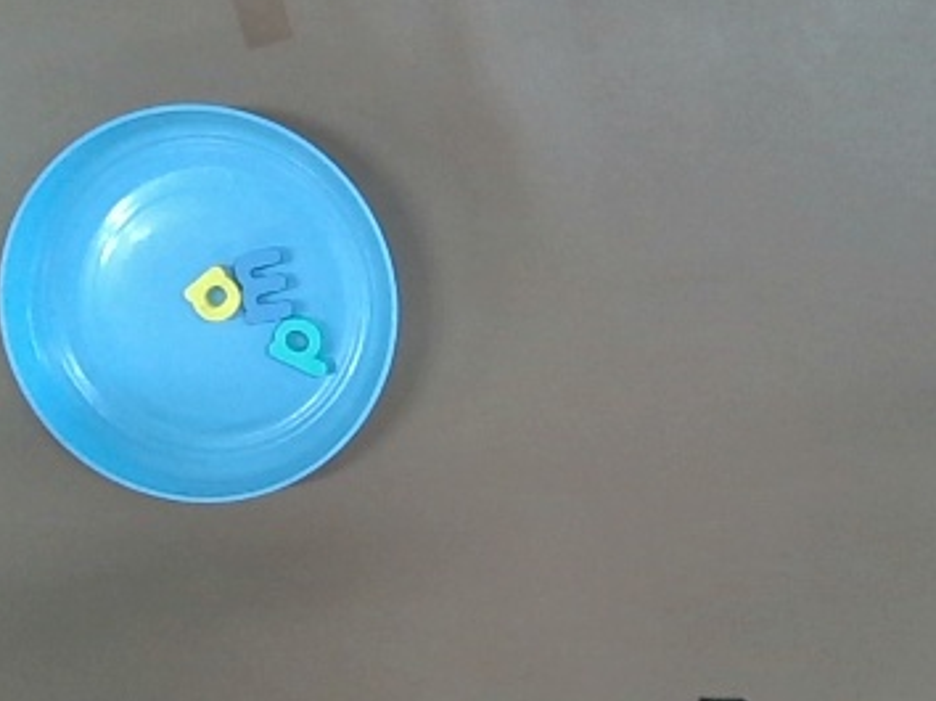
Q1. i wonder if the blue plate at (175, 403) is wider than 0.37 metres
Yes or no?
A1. no

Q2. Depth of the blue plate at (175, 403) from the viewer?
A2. roughly 0.533 metres

